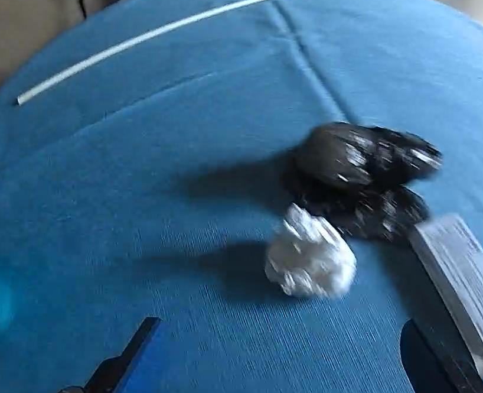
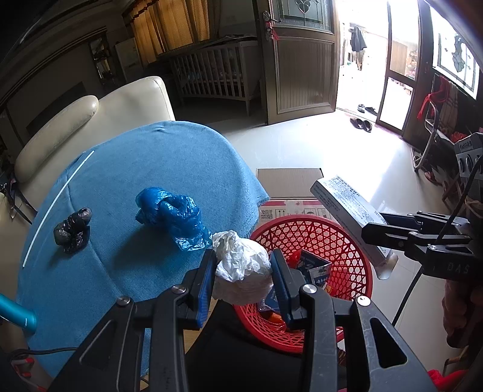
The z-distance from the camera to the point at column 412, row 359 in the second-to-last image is 3.7 inches.
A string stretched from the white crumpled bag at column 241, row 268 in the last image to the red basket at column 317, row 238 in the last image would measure 11.9 inches.
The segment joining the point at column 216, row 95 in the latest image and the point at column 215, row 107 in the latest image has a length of 9.7 inches.
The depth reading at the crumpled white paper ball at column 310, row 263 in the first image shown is 8.1 inches.
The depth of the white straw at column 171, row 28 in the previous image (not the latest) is 17.1 inches.
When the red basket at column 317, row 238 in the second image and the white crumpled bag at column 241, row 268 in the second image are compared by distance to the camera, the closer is the white crumpled bag.
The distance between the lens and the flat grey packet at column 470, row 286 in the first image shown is 8.0 inches.
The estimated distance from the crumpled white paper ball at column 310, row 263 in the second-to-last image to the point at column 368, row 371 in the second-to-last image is 3.1 inches.
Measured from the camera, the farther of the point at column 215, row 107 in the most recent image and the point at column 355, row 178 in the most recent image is the point at column 215, row 107 in the most recent image.
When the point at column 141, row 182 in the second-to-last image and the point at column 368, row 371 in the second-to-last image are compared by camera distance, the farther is the point at column 141, row 182 in the second-to-last image.
